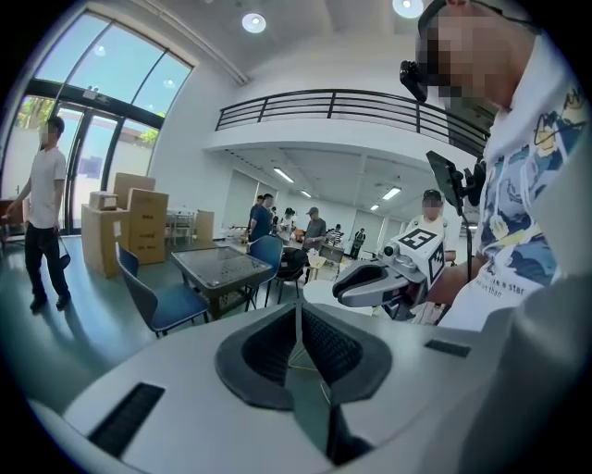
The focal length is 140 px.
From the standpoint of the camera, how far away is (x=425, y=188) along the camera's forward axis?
2.74 m

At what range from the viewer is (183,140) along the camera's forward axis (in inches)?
98.96

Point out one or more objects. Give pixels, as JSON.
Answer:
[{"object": "blue chair", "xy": [154, 297]}]

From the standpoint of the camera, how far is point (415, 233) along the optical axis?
0.22 metres

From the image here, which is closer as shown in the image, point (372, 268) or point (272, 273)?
point (372, 268)

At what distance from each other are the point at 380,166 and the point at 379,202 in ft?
7.69

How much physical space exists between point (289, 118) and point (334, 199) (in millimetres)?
3359

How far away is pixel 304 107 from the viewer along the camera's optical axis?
221.3 centimetres

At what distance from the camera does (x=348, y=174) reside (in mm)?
3692

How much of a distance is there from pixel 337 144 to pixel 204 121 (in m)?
3.66

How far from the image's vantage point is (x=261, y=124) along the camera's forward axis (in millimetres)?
2379

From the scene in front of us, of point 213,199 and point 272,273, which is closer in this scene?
point 272,273

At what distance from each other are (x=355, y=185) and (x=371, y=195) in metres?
0.87

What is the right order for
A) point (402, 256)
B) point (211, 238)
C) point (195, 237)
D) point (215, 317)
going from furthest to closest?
point (211, 238), point (195, 237), point (215, 317), point (402, 256)

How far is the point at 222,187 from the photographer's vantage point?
4152mm

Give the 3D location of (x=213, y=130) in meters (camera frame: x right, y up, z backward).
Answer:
(-2.434, 3.091, -3.084)

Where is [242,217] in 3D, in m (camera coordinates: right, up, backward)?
(-2.249, 0.828, -5.479)

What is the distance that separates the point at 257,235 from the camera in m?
3.06
